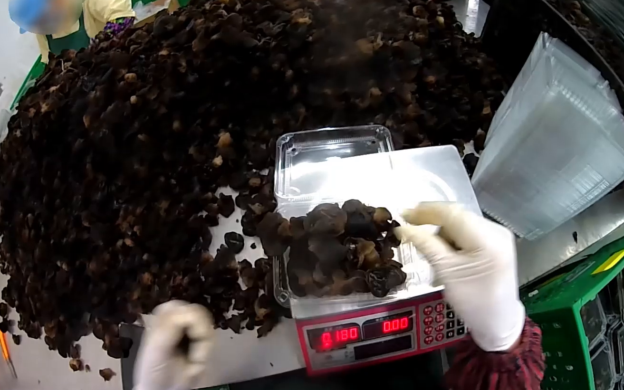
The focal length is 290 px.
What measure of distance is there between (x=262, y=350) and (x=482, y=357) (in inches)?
13.76

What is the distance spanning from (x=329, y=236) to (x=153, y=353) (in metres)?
0.231

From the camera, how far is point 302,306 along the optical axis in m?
0.351

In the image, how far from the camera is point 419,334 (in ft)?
1.211

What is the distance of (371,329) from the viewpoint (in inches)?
14.58

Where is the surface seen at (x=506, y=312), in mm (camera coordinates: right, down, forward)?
(141, 80, 163)

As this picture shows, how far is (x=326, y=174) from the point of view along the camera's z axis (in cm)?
44.4

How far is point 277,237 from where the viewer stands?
34.0 cm

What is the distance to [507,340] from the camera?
16.5 cm

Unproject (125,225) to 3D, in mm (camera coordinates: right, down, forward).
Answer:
(-383, 50, 509)

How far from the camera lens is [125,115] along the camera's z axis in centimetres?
45.8

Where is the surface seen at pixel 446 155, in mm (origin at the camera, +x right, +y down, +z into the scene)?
(213, -68, 430)

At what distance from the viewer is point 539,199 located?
361 mm

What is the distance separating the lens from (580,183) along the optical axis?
0.276 metres

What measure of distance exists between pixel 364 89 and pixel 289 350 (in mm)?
466

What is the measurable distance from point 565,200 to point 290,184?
0.429 metres
